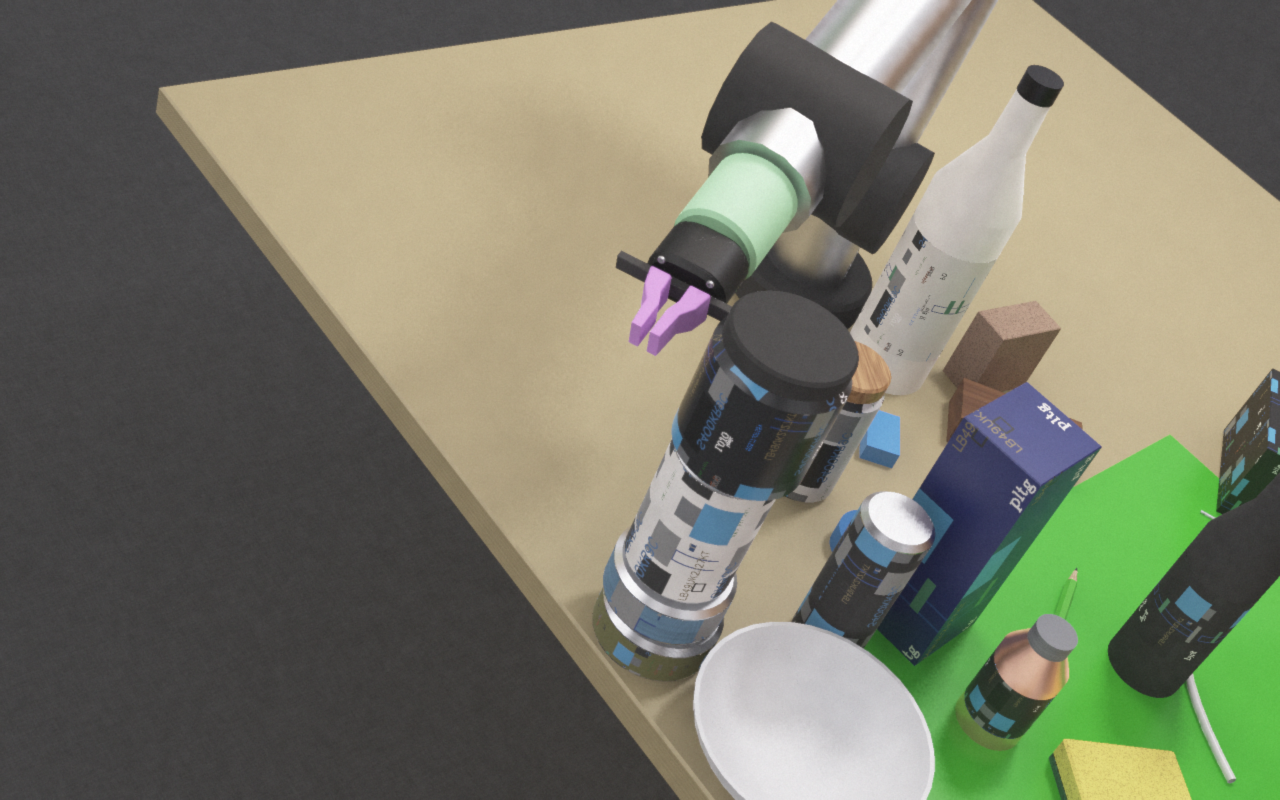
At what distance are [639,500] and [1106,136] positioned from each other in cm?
90.7

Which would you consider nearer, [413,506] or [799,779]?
[799,779]

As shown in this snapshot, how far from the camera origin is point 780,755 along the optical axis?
1.06m

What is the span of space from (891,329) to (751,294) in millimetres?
422

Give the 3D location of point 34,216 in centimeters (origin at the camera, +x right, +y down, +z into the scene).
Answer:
(-78.5, -23.8, 210.3)

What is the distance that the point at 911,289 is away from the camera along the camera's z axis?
4.287ft

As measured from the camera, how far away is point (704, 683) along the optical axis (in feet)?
3.44

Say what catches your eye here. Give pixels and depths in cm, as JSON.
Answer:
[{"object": "box", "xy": [1003, 346], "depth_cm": 136.2}, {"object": "bowl", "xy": [809, 719], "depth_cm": 108.9}]

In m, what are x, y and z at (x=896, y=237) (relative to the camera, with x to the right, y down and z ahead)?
(0.245, -0.155, 1.549)

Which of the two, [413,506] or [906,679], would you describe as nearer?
[906,679]

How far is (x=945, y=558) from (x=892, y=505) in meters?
0.07

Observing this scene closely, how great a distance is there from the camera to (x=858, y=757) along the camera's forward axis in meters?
1.08

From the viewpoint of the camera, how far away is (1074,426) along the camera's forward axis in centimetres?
108.5

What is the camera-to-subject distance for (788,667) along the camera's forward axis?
3.607 ft

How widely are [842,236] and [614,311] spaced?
0.656ft

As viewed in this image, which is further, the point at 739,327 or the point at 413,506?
the point at 413,506

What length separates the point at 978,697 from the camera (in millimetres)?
1112

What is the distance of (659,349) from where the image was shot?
3.193ft
